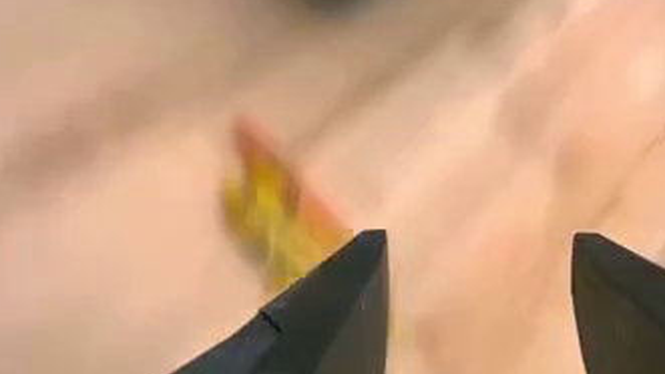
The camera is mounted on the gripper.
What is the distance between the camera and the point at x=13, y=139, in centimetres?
25

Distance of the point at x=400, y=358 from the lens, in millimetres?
287

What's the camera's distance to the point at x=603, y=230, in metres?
0.36

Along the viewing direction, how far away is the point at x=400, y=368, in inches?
11

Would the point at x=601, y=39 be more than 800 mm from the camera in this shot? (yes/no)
no

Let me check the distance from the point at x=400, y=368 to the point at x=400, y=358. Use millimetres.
4

